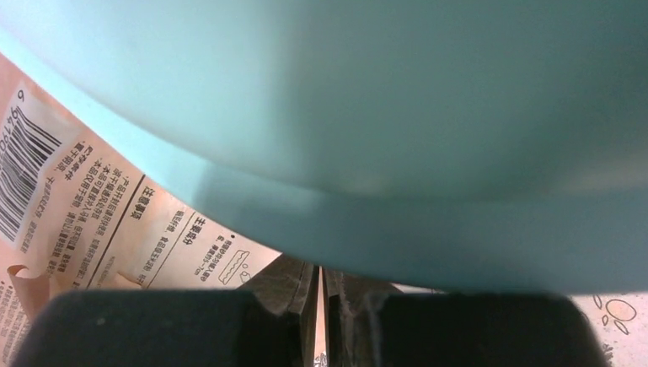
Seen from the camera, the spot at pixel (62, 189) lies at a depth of 15 cm.
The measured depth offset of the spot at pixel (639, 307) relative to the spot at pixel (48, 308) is 8 cm.
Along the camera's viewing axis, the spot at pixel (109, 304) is 3 cm out.
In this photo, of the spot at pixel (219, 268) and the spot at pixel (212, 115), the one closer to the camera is the spot at pixel (212, 115).
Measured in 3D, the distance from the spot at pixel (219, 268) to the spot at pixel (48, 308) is 15 cm.
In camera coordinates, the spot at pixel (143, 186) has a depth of 15 cm.
